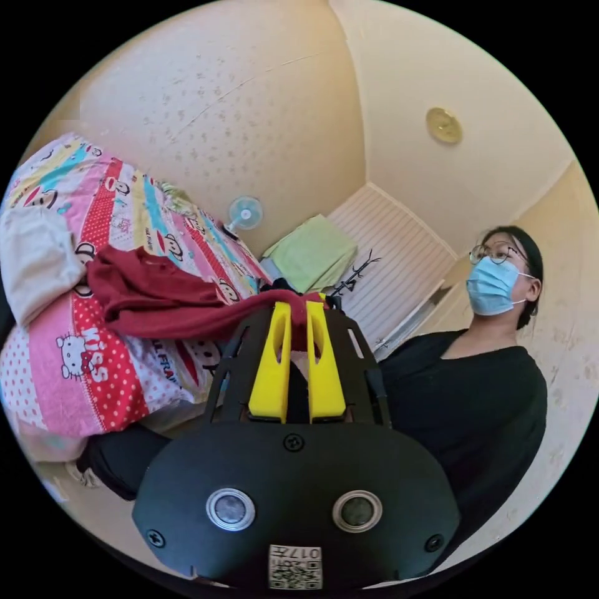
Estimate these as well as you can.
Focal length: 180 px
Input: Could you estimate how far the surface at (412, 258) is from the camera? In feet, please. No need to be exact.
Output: About 8 ft.
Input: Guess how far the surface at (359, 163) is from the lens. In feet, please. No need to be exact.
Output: About 7 ft.
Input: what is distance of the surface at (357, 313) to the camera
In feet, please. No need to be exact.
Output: About 9 ft.
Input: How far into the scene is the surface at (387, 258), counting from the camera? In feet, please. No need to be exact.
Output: About 9 ft.
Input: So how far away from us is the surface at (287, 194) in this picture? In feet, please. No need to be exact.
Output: About 7 ft.
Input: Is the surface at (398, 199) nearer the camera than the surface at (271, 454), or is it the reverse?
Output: The surface at (271, 454).
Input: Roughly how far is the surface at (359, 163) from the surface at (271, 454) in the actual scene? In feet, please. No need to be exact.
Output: About 11 ft.
